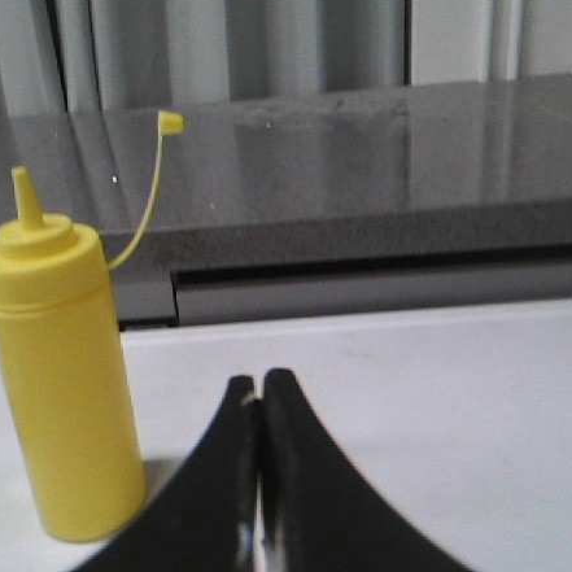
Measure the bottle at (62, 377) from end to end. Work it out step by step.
Physical size: about 20.0 cm
Opposite edges: (21, 168), (95, 538)
Apparent size = sqrt((95 - 21)^2 + (538 - 168)^2) = 377 px
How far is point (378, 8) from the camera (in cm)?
108.3
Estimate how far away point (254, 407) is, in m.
0.11
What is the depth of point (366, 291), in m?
0.57
